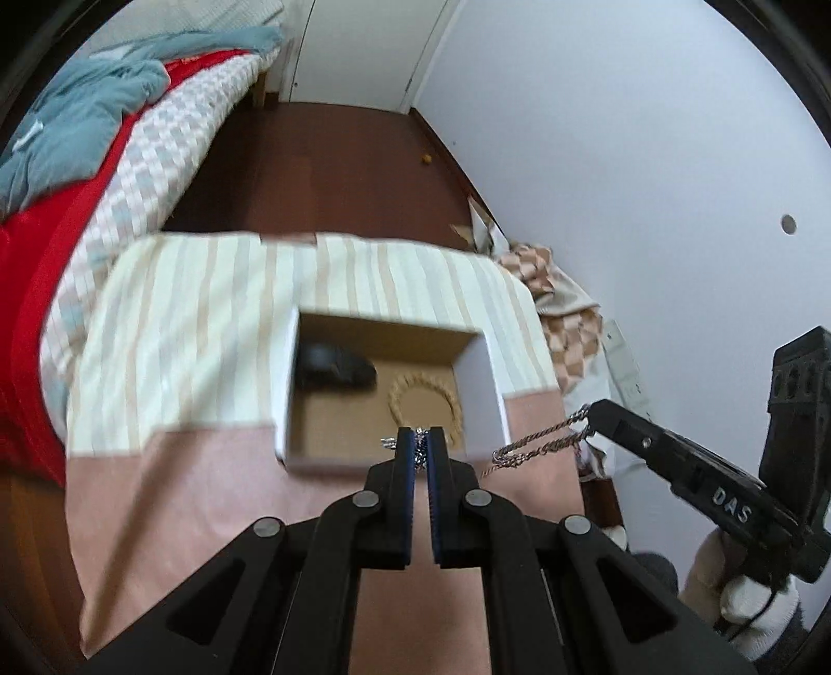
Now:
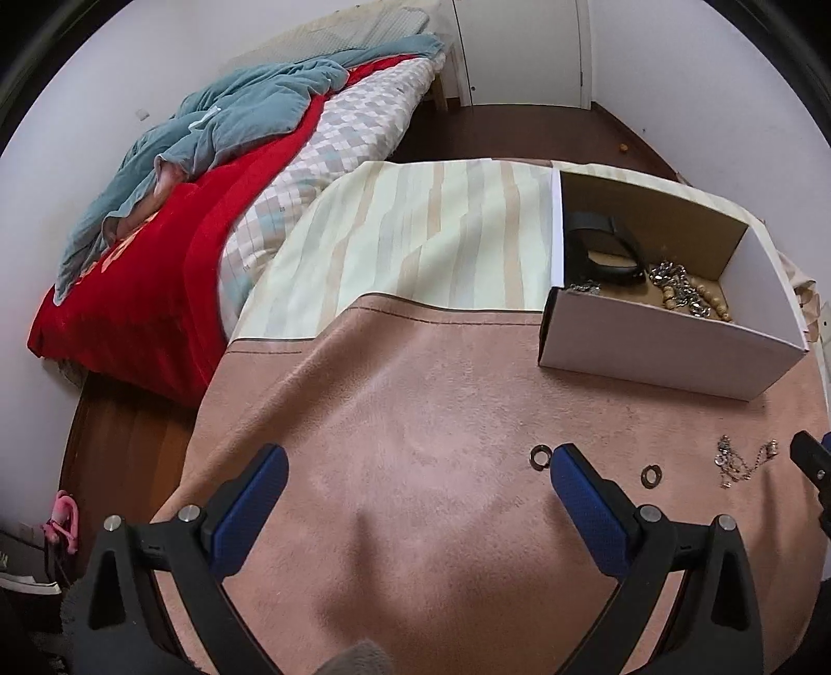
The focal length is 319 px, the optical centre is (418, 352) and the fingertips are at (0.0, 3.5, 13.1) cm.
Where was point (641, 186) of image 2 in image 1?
[373, 319]
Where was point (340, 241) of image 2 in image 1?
[130, 347]
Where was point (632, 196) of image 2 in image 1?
[365, 326]
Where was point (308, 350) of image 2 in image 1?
[131, 476]
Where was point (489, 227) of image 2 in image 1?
[244, 346]
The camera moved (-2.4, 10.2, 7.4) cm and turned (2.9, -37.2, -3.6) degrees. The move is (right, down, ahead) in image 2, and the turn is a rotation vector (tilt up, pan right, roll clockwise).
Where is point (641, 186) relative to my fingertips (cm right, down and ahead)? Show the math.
Match in image 1: (373, 319)
Lens distortion: too large to triangulate
Estimated depth ≈ 15.8 cm
Right of the camera ≈ 15.5 cm
Down from the camera ≈ -11.5 cm
From the fingertips = (right, down, depth) - fingertips = (15.5, -11.5, 15.8) - (0.0, 3.5, 13.1) = (15.5, -15.0, 2.7) cm
If I closed now, would that point be between the fingertips? no
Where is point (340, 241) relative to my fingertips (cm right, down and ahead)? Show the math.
Match in image 1: (130, 347)
Lens distortion: noticeable, but triangulation still works here
Without the rotation = (130, 347) rotated by (-2.9, 37.2, 3.6) degrees = (391, 355)
Disparity in y = 355 - 241 = 114 px
Pixels from centre = 355 - 352 = 3 px
Depth = (focal length * move down - pixels from centre * move ahead) / disparity = (319 * 10.2 - 3 * 7.4) / 114 = (3253.8 - 22.2) / 114 = 3231.6 / 114 = 28.3 cm
Right of the camera ≈ -7.3 cm
Down from the camera ≈ -10.6 cm
From the fingertips = (right, down, depth) - fingertips = (-7.3, -10.6, 28.3) - (0.0, 3.5, 13.1) = (-7.3, -14.1, 15.2) cm
If I closed now, would that point be between the fingertips? no
